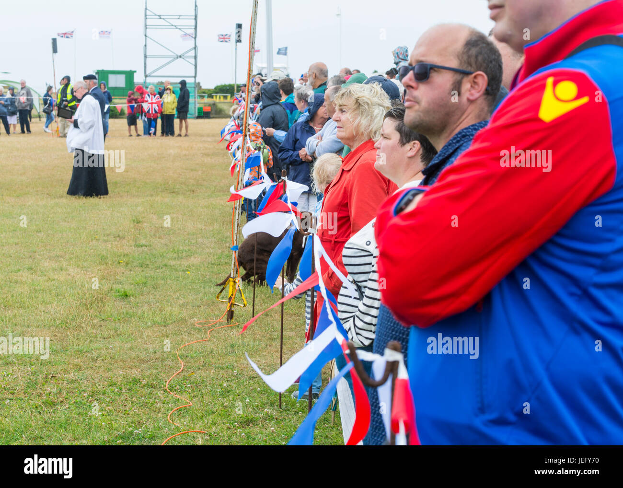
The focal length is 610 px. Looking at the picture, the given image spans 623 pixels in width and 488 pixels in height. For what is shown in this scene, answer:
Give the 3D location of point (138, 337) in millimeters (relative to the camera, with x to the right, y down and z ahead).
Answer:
(-1484, 798, 5234)

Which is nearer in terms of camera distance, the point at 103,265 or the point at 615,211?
the point at 615,211

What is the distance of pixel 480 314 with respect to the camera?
1161mm

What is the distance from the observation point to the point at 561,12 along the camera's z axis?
1155 mm

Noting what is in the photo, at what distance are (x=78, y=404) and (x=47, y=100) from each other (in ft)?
92.4

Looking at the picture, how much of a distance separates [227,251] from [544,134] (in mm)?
7297

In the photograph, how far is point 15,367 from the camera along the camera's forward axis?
451cm

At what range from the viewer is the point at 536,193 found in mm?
1040

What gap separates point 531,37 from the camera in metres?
1.20

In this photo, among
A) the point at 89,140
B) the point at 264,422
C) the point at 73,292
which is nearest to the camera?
the point at 264,422

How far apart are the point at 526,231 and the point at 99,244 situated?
26.3 ft

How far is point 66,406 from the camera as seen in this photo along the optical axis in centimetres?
399

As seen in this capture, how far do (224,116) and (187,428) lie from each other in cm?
3844

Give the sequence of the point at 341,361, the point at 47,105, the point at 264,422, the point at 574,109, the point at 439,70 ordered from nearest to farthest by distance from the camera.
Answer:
the point at 574,109, the point at 439,70, the point at 341,361, the point at 264,422, the point at 47,105

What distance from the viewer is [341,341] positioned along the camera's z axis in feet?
5.42

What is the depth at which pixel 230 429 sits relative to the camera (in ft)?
12.4

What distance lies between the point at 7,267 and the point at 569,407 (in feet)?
23.9

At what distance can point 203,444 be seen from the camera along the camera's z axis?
3.54 metres

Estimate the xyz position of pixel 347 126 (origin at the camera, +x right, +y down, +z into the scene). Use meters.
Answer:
(0.20, -0.65, 3.36)

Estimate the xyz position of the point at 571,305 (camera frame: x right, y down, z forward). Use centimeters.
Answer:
(46, 11, 107)

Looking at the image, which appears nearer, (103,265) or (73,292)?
(73,292)

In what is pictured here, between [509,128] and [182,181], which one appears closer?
[509,128]

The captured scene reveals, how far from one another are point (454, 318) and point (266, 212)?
3414 millimetres
